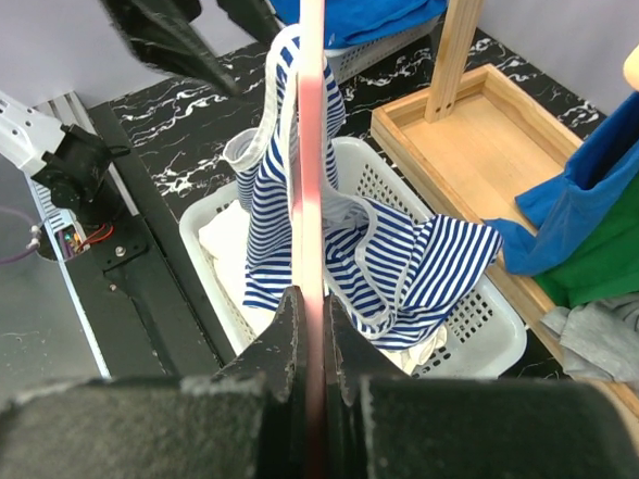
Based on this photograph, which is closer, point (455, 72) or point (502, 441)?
point (502, 441)

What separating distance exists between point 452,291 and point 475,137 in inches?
13.91

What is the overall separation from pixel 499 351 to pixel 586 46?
0.574 meters

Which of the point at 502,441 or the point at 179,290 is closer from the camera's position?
the point at 502,441

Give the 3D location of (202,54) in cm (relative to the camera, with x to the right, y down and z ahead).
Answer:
(-6.7, -10.7, 24.6)

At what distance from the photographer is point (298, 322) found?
0.112 m

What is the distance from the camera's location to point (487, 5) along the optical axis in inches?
32.16

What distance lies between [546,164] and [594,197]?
389 mm

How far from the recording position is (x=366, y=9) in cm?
72.5

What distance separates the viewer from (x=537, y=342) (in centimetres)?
52.1

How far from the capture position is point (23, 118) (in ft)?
1.594

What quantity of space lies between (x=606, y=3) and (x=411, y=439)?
2.711ft

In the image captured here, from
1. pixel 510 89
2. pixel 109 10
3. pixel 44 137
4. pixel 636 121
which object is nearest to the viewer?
pixel 109 10

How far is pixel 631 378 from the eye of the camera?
425 millimetres

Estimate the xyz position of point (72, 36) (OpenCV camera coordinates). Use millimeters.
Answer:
(-425, -350, 731)

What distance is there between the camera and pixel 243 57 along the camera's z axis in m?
0.835

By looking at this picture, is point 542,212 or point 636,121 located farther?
point 542,212

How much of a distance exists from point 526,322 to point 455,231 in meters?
0.176

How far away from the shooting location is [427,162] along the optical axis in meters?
0.613

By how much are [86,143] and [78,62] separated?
334 mm

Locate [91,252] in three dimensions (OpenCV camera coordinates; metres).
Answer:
(-0.326, 0.019, 0.607)

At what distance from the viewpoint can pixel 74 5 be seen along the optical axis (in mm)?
700

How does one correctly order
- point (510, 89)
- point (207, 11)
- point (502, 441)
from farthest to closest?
point (207, 11), point (510, 89), point (502, 441)
